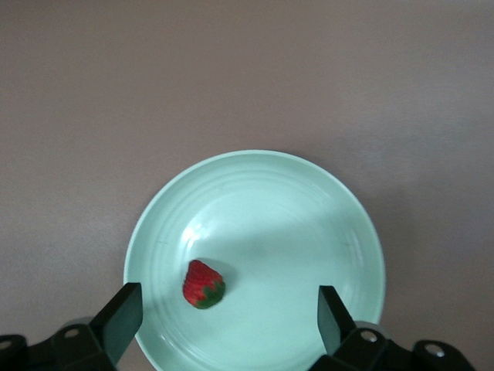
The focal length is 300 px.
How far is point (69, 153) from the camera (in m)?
0.251
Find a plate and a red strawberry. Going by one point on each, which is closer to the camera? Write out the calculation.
Plate: pixel (265, 216), depth ≈ 24.9 cm
Red strawberry: pixel (203, 290), depth ≈ 21.9 cm
Depths: 21.9 < 24.9
Answer: red strawberry
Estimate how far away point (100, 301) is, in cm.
24.8
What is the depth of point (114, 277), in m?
0.249
